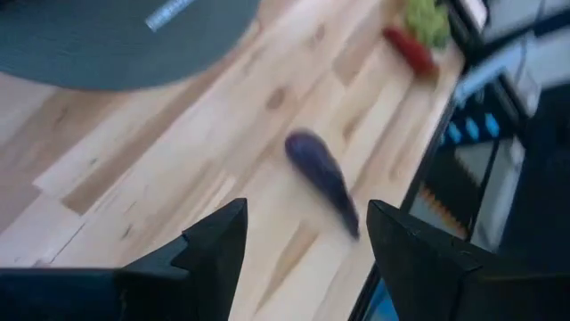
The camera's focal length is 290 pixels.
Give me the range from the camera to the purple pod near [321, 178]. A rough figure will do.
Around 0.33 m
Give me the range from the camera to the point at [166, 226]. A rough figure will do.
Around 0.28 m
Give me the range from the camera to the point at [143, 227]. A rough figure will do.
Around 0.27 m
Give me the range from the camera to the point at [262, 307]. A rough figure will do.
Around 0.32 m
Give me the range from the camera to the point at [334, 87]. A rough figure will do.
Around 0.40 m
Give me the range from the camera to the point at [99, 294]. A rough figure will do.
Around 0.03 m
